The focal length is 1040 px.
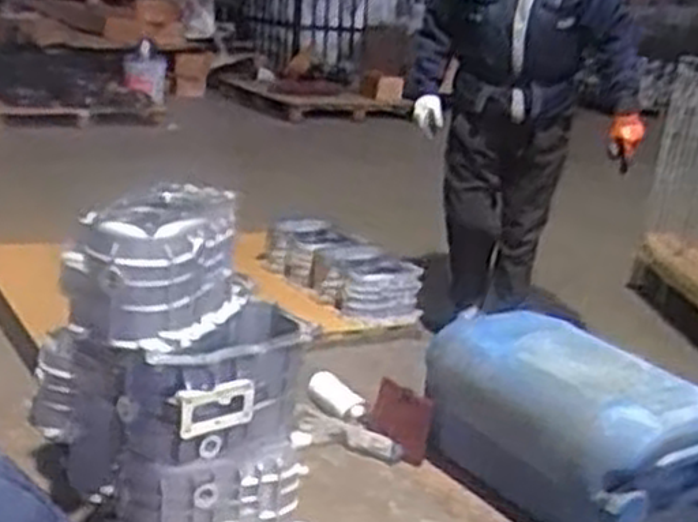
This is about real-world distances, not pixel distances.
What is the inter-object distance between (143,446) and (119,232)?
296 millimetres

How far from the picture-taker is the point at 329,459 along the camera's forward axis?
178.9cm

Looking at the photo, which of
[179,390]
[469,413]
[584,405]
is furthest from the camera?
[469,413]

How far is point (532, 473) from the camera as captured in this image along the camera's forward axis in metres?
1.633

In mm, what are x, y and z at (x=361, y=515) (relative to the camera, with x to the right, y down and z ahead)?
(21, 404, 1637)

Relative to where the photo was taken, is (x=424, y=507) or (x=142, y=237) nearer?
(x=142, y=237)

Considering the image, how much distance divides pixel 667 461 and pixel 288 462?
1.806 feet

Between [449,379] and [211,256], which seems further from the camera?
[449,379]

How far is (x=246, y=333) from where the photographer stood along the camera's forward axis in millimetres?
1537

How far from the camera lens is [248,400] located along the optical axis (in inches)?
55.10

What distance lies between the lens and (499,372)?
1757 mm

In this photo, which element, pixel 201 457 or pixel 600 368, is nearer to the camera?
pixel 201 457

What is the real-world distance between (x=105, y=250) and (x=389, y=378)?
0.820 meters

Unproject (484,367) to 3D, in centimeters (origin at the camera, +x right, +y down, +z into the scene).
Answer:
(23.0, 18.1, 178.2)

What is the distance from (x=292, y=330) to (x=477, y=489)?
0.477 m

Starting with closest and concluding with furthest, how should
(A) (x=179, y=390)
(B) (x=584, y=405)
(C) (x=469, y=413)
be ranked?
(A) (x=179, y=390) → (B) (x=584, y=405) → (C) (x=469, y=413)

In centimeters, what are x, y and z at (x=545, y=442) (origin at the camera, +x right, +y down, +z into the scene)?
(30.6, 28.2, 163.1)

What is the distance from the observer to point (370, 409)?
1956 millimetres

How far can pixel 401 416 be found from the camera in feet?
6.237

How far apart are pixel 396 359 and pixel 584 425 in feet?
1.854

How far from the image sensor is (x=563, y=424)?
5.288ft

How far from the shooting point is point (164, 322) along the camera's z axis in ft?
4.464

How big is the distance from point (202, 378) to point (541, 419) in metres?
0.592
